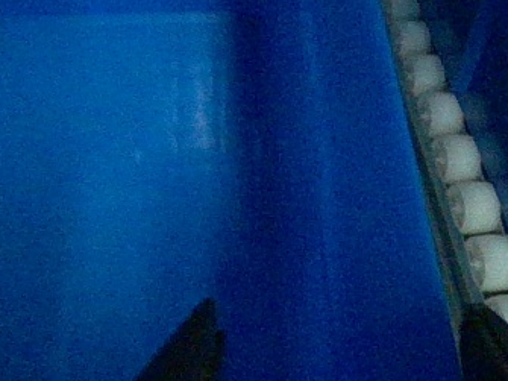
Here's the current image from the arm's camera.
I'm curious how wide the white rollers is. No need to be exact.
around 3cm
